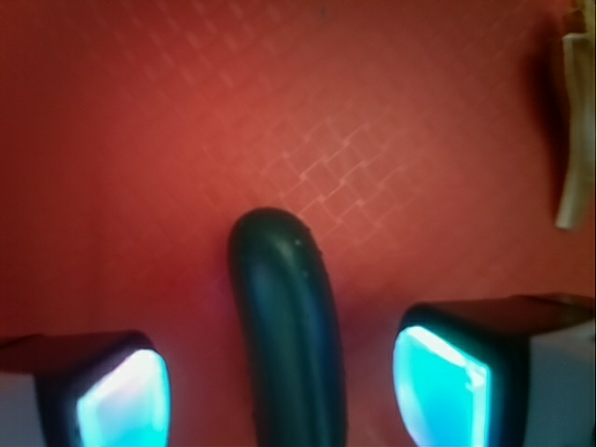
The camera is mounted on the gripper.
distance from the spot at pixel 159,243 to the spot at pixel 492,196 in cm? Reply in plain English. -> About 11.8 cm apart.
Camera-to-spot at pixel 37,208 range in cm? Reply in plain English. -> 10.1 cm, roughly.
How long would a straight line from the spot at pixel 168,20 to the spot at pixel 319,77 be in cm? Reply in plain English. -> Around 5.5 cm, point to point.
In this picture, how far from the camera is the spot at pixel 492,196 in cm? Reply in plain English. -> I'd estimate 10.6 cm.
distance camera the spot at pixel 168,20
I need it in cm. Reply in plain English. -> 9.9 cm.
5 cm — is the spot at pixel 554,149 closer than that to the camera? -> no
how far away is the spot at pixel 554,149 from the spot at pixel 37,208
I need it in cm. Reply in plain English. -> Close to 18.8 cm.
